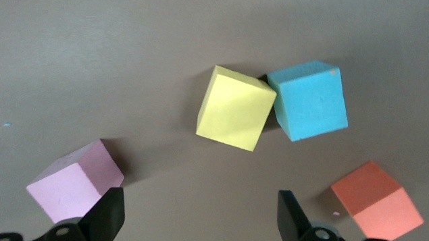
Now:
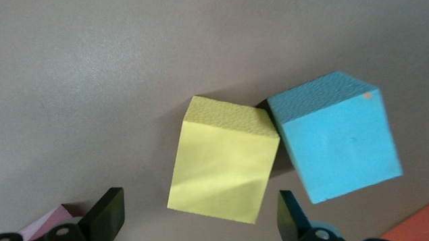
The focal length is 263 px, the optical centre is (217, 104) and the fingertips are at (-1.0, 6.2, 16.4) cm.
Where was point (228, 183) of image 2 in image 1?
[240, 120]
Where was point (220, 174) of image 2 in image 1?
[235, 113]
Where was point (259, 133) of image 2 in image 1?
[264, 88]
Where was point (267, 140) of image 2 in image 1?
[268, 93]
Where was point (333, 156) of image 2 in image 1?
[307, 109]
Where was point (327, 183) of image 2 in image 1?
[302, 127]
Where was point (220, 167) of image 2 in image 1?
[236, 108]
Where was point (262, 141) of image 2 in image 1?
[265, 93]
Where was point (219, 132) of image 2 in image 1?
[239, 84]
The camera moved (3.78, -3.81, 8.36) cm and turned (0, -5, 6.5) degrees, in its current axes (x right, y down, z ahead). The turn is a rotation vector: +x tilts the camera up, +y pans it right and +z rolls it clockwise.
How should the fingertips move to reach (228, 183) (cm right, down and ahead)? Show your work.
Match in image 1: (240, 120)
Lens distortion: small
Without the rotation = (240, 120) rotated by (0, 5, -6.5) degrees = (265, 116)
Disparity in y = 116 - 183 = -67 px
Pixels from centre = 116 - 104 = 12 px
Depth = (focal length * move down - pixels from centre * move ahead) / disparity = (263 * (-3.81) - 12 * 8.36) / (-67) = (-1002.03 - 100.32) / (-67) = -1102.35 / (-67) = 16.5 cm
Right of the camera = (x - centre x) * depth / focal length = (228 - 217) * 16.5 / 263 = 0.7 cm
Down from the camera = (y - centre y) * depth / focal length = (183 - 104) * 16.5 / 263 = 5.0 cm
Offset = (right, down, depth) - fingertips = (0.7, 5.0, 16.5) - (-1.0, 6.2, 16.4) = (1.7, -1.2, 0.1) cm
Between the fingers? maybe
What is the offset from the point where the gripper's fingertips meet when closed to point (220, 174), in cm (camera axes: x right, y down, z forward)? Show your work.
Match in image 1: (235, 113)
Lens distortion: small
Without the rotation = (235, 113) rotated by (0, 5, -6.5) degrees = (259, 110)
Disparity in y = 110 - 174 = -64 px
Pixels from centre = 110 - 104 = 6 px
Depth = (focal length * move down - pixels from centre * move ahead) / disparity = (263 * (-3.81) - 6 * 8.36) / (-64) = (-1002.03 - 50.16) / (-64) = -1052.19 / (-64) = 16.4 cm
Right of the camera = (x - centre x) * depth / focal length = (220 - 217) * 16.4 / 263 = 0.2 cm
Down from the camera = (y - centre y) * depth / focal length = (174 - 104) * 16.4 / 263 = 4.4 cm
Offset = (right, down, depth) - fingertips = (0.2, 4.4, 16.4) - (-1.0, 6.2, 16.4) = (1.2, -1.8, 0.0) cm
Between the fingers? maybe
